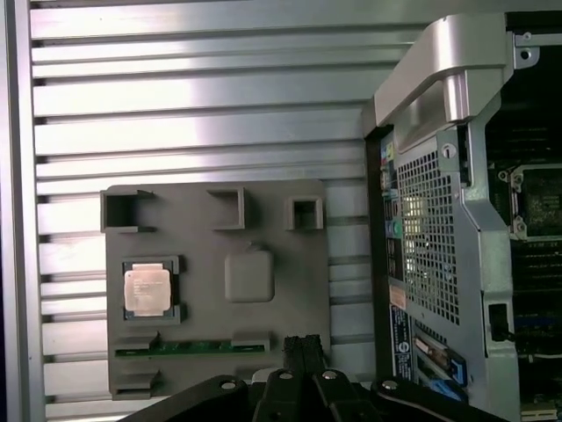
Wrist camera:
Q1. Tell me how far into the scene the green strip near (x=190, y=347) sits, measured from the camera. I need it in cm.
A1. about 32.8 centimeters

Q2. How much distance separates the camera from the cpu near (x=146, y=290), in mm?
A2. about 326 millimeters

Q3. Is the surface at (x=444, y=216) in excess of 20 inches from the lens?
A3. nope

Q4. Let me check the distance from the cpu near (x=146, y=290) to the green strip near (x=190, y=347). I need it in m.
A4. about 0.068 meters

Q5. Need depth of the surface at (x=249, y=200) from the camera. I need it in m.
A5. about 0.347 meters

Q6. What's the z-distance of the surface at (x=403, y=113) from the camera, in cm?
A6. about 28.5 centimeters

